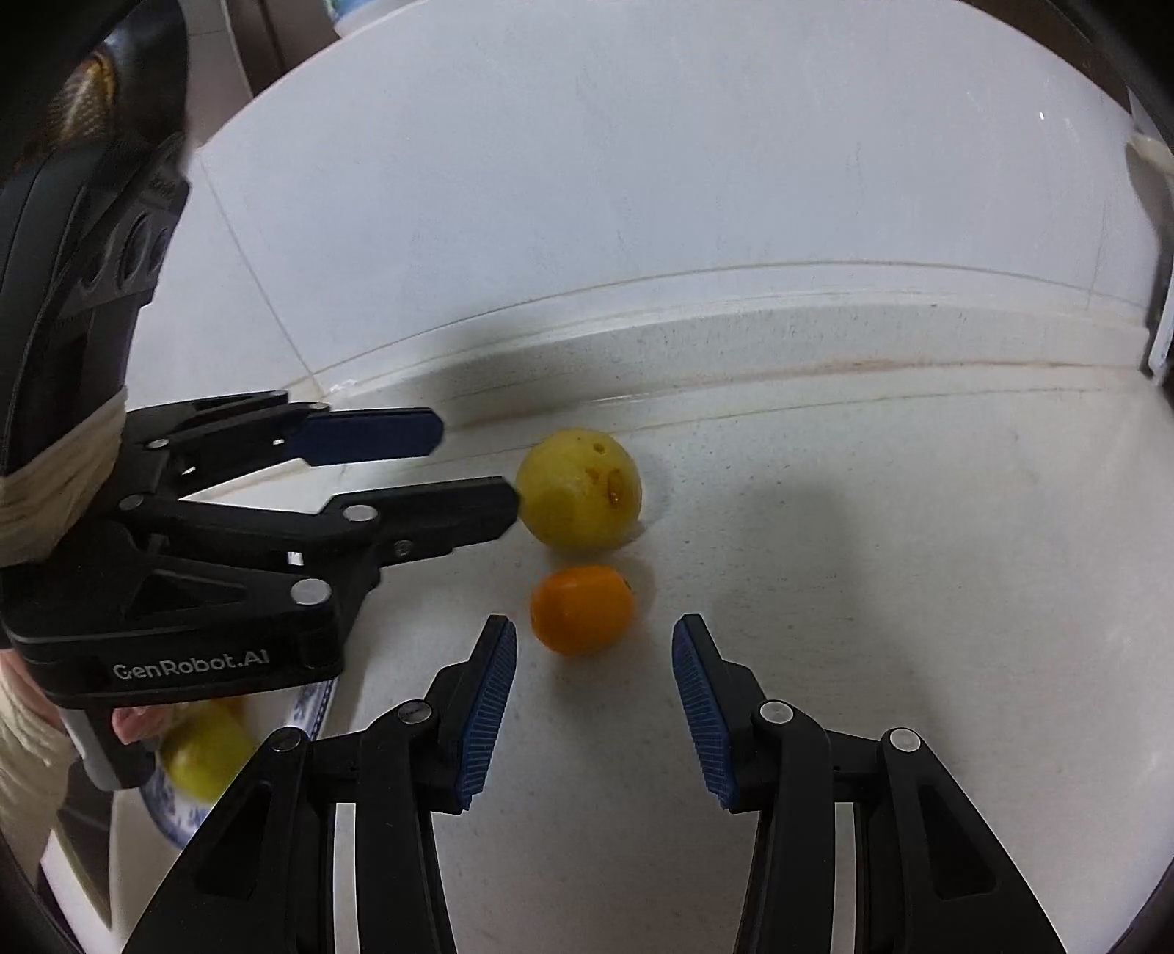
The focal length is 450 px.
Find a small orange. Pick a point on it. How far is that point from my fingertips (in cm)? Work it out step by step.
Where the fingertips would meet: pixel (597, 629), depth ≈ 12.9 cm
Small orange: pixel (583, 607), depth ≈ 14.3 cm
Ahead = object depth - fingertip depth = 14.3 - 12.9 = 1.4 cm
Right of the fingertips ≈ -0.4 cm
Down from the fingertips ≈ -0.3 cm
Distance = √(ahead² + right² + down²) = √(1.4² + (-0.4)² + (-0.3)²) = 1.5 cm
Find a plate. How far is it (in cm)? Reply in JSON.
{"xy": [308, 715], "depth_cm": 14.5}
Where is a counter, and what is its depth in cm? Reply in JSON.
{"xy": [881, 587], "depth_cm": 14.4}
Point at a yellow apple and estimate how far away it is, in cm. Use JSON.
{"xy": [580, 487], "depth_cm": 15.4}
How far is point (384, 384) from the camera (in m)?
0.244
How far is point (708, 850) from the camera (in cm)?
10.3
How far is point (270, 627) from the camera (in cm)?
6.2
